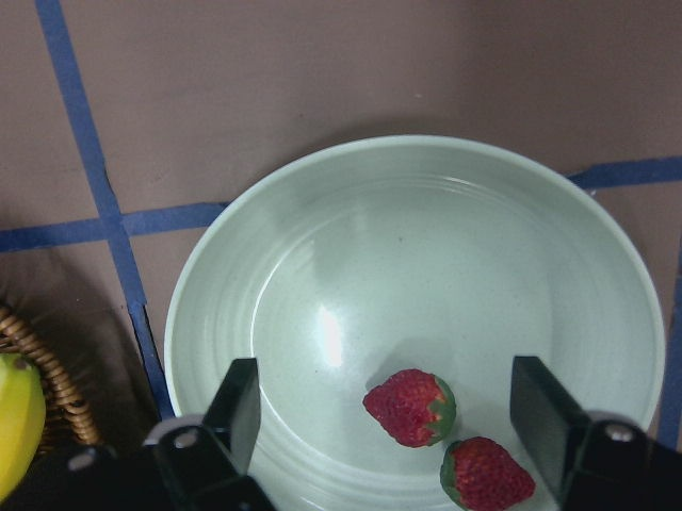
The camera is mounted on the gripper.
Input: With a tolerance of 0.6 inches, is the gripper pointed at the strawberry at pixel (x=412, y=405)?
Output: No.
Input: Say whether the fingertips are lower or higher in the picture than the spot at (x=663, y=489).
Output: Higher.
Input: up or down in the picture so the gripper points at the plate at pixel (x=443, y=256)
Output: Up.
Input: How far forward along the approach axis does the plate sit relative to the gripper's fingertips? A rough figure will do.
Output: About 2 inches.
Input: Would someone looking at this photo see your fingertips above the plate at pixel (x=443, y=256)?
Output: No.
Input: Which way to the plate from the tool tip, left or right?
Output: Right.
